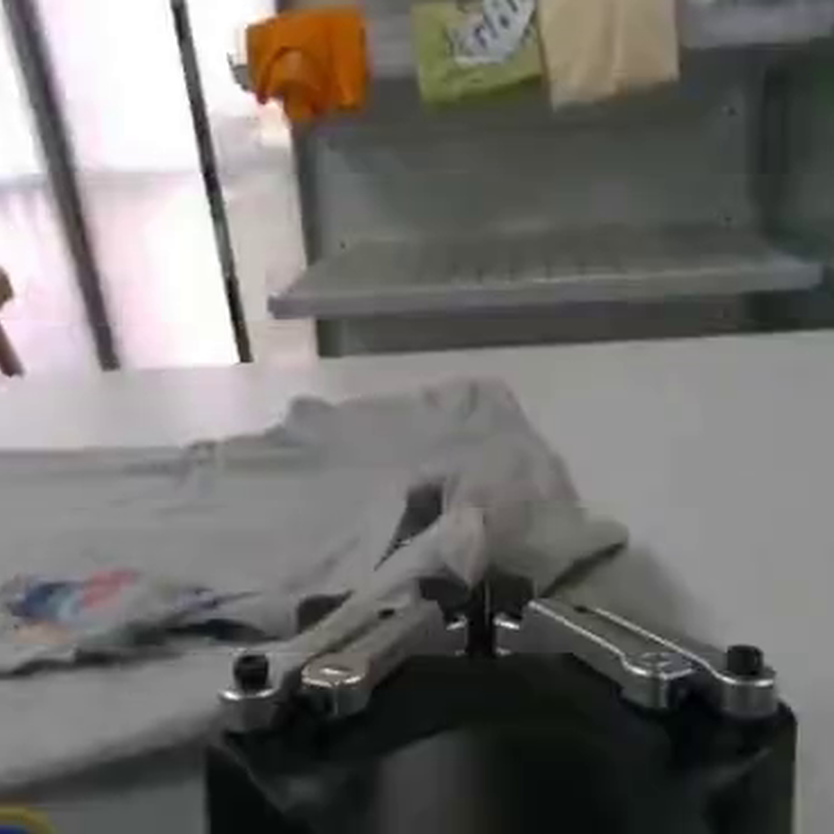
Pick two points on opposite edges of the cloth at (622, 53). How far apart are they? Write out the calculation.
Physical size ≈ 19.2 cm
Opposite edges: (545, 53), (678, 53)
Apparent size = 678 − 545 = 133 px
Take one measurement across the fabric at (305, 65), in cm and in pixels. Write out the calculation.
Physical size ≈ 18.3 cm
Opposite edges: (249, 72), (366, 59)
Apparent size = √((366 − 249)² + (72 − 59)²) = 118 px
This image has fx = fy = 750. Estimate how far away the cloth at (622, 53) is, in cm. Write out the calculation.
Distance = focal length × physical size ÷ apparent size = 750 × 19.2 ÷ 133 = 108.3 cm
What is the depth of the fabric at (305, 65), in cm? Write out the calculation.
Distance = focal length × physical size ÷ apparent size = 750 × 18.3 ÷ 118 = 116.3 cm
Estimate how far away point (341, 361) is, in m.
0.739
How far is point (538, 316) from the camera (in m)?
1.576
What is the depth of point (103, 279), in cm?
195.5
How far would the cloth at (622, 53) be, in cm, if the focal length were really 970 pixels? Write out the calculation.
Distance = focal length × physical size ÷ apparent size = 970 × 19.2 ÷ 133 = 140.0 cm
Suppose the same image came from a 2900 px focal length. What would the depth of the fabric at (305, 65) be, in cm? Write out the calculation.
Distance = focal length × physical size ÷ apparent size = 2900 × 18.3 ÷ 118 = 449.7 cm
